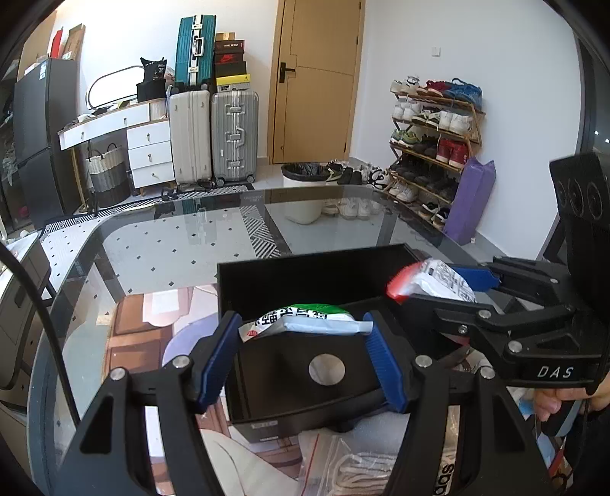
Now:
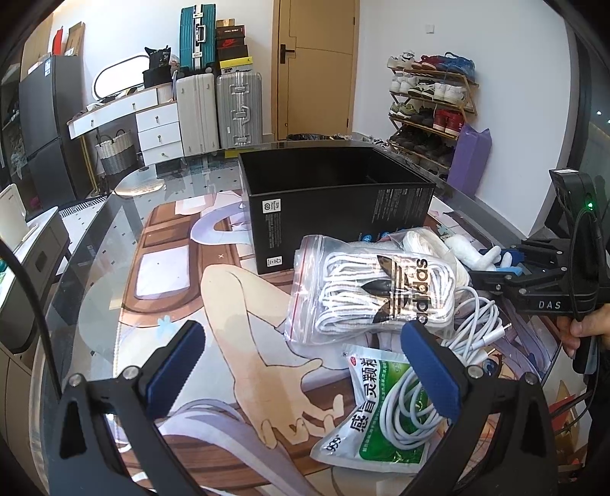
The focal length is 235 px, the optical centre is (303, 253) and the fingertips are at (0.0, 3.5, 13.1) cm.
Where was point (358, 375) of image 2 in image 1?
out of view
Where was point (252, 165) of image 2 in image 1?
[228, 276]
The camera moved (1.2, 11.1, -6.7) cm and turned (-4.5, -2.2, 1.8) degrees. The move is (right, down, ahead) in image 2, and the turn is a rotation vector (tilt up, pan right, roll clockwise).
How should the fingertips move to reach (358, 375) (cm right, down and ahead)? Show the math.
Match in image 1: out of view, so can't triangulate
Estimated depth ≈ 11.9 cm
Right of the camera ≈ 3.1 cm
Down from the camera ≈ 7.0 cm
Offset = (right, down, depth) - fingertips = (3.1, 7.0, 11.9) - (0.0, 3.5, 13.1) = (3.1, 3.5, -1.2) cm
Is that point where the fingertips would close? no
